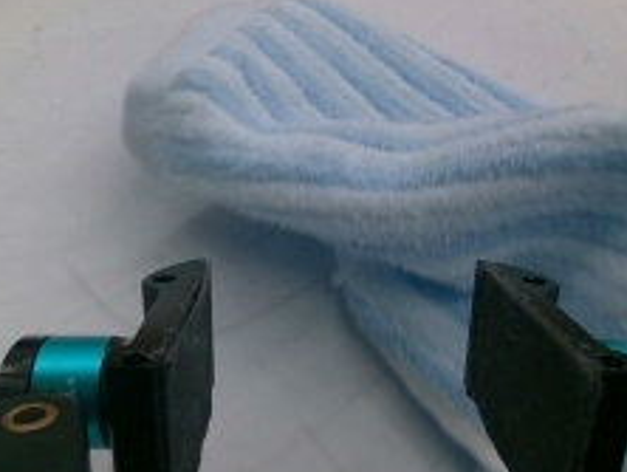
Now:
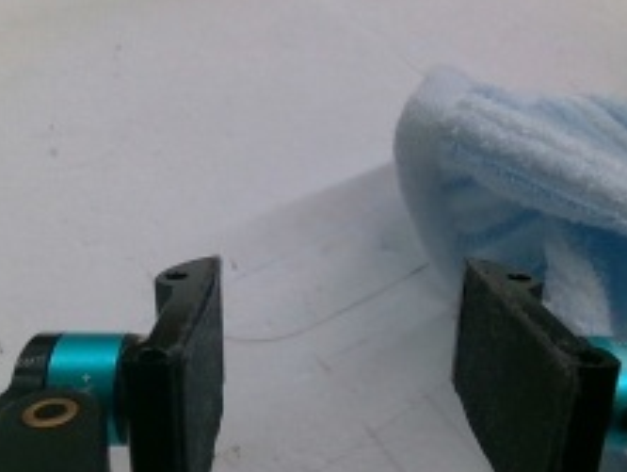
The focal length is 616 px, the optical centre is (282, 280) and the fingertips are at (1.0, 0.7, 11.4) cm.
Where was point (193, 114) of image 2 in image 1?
[120, 98]
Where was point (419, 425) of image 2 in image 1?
[357, 420]
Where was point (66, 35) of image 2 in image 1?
out of view
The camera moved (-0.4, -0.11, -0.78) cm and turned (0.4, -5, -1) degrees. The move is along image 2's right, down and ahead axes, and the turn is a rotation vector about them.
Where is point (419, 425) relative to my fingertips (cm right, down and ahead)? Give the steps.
Same point in image 1: (357, 420)
Lens distortion: small
Corrected for the turn = (357, 420) rotated by (-0.4, 5, 1) degrees = (410, 428)
Disparity in x = 410 − 419 = -9 px, too small to triangulate
Depth by eye ≈ 15.6 cm
Right of the camera = (x − centre x) × depth ÷ focal length = (419 − 282) × 15.6 ÷ 616 = 3.5 cm
Down from the camera = (y − centre y) × depth ÷ focal length = (425 − 280) × 15.6 ÷ 616 = 3.7 cm
Offset = (right, down, depth) − fingertips = (3.5, 3.7, 15.6) − (1.0, 0.7, 11.4) = (2.5, 3.0, 4.2) cm
Between the fingers? no
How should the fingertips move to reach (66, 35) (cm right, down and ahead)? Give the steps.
Same point in image 1: out of view, so can't triangulate
Depth by eye ≈ 23.6 cm
Right of the camera ≈ -8.4 cm
Down from the camera ≈ -9.5 cm
Offset = (right, down, depth) − fingertips = (-8.4, -9.5, 23.6) − (1.0, 0.7, 11.4) = (-9.4, -10.2, 12.2) cm
Between the fingers? no
